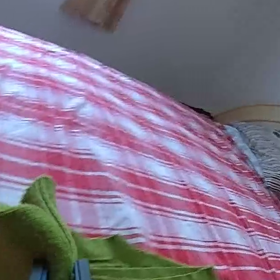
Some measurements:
[request] How far is the spot at pixel (226,135) to the green sweater located at (22,237)?
[reply] 60.4 inches.
[request] Tell me the distance from the camera to the green sweater located at (22,237).
[reply] 4.0 inches.
[request] Distance of the spot at pixel (163,75) from the lens?
[reply] 88.1 inches.
[request] So how far away from us is the spot at pixel (188,146) in this picture?
[reply] 34.5 inches.
[request] Which is farther away in this picture, the spot at pixel (226,135) or the spot at pixel (183,240)?
[reply] The spot at pixel (226,135).
